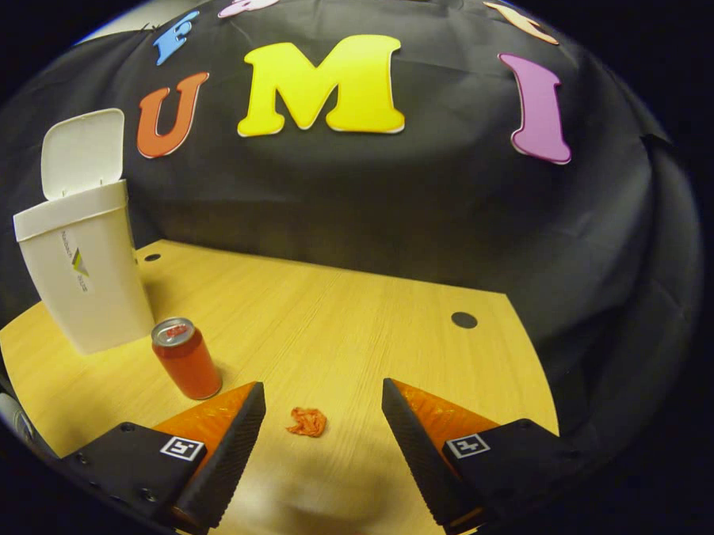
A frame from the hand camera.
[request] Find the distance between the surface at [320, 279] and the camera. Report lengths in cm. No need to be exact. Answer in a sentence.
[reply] The camera sees the surface at [320, 279] at a depth of 55 cm.
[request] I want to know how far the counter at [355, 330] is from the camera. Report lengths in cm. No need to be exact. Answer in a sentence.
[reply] The counter at [355, 330] has a depth from the camera of 40 cm.
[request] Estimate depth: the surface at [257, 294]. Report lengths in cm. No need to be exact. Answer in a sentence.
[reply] The photo places the surface at [257, 294] at a depth of 47 cm.
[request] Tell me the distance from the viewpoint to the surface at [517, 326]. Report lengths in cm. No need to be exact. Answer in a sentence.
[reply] The camera is separated from the surface at [517, 326] by 43 cm.
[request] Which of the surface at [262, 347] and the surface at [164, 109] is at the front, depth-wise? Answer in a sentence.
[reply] Comparing the surface at [262, 347] with the surface at [164, 109], the nearer to the camera is the surface at [262, 347].
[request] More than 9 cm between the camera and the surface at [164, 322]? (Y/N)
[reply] Y
